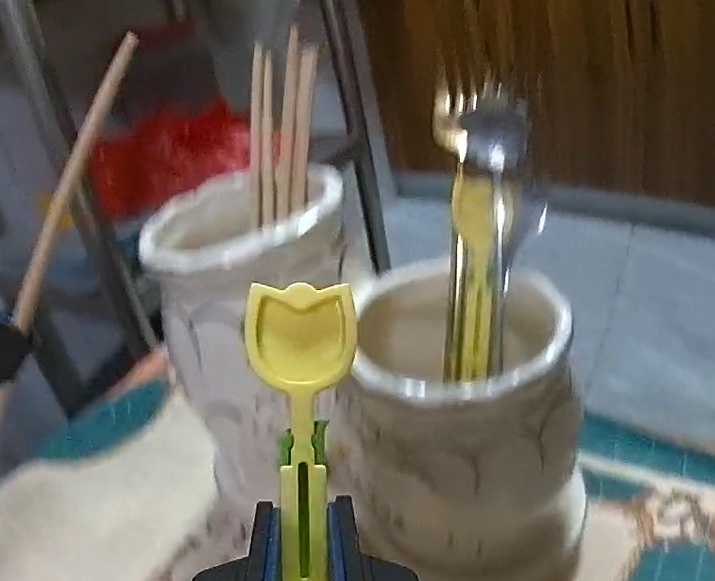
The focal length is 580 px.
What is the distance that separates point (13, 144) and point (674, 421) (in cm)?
123.7

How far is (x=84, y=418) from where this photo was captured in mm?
371

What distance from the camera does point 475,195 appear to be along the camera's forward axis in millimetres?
211

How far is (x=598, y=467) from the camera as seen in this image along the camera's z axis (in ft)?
0.868

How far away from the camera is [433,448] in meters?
0.173

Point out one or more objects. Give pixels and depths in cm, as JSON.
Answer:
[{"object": "short jar", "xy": [468, 454], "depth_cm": 17.1}]

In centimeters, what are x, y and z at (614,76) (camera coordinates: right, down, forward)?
(68.0, -58.2, 136.5)

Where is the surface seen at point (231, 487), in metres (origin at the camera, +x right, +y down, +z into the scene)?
(-0.062, 0.097, 0.271)

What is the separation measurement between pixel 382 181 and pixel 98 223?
137.9 cm

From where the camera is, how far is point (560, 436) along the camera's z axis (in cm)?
18.1

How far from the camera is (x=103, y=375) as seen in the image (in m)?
0.874

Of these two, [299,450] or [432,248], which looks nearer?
[299,450]

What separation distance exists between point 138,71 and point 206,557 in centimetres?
86.5

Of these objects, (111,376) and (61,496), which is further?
(111,376)

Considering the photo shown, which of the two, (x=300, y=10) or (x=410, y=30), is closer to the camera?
(x=300, y=10)

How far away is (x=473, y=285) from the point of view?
0.214 meters

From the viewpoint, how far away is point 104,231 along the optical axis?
58.9 centimetres

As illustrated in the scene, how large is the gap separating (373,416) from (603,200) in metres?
1.584
